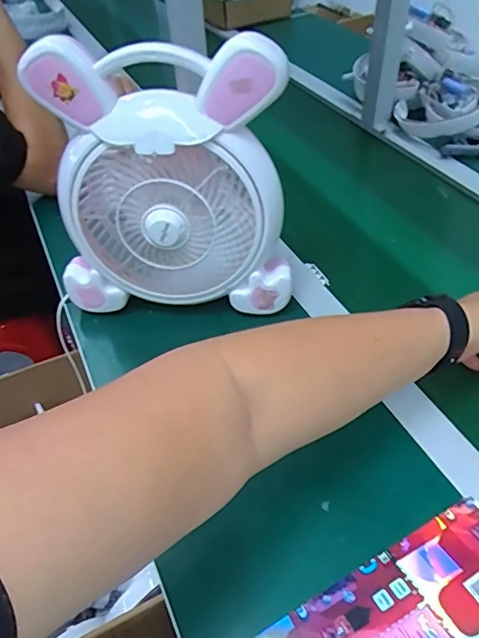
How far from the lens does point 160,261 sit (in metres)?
0.521

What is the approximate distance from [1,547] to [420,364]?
313 mm

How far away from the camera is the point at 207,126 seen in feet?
1.431

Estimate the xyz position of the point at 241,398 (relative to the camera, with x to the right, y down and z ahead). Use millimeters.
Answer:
(1, 48, 297)

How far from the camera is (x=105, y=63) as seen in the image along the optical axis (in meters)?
0.418

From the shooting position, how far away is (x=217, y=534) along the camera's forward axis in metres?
0.410

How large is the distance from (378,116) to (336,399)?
2.193 ft

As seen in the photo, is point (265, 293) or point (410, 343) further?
point (265, 293)

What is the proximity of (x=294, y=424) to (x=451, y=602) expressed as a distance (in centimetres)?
17.9

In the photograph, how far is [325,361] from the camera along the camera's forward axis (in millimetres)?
334

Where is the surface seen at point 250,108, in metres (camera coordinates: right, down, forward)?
(0.010, -0.178, 0.421)

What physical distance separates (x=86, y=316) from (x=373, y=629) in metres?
0.417

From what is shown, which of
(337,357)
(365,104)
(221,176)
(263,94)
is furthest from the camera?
(365,104)

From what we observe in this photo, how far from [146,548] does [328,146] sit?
0.768 meters

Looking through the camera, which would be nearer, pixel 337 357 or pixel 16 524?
pixel 16 524

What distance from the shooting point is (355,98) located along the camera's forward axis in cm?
93.0

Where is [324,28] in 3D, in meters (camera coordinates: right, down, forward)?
(0.224, -0.767, 1.314)

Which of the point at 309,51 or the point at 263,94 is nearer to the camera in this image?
the point at 263,94

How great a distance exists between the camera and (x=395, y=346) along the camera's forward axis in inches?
14.13

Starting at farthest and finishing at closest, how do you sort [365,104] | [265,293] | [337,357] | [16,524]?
[365,104] → [265,293] → [337,357] → [16,524]

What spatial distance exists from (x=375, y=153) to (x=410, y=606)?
74.9 cm

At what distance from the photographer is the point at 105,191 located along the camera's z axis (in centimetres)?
47.4

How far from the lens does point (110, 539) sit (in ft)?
0.732
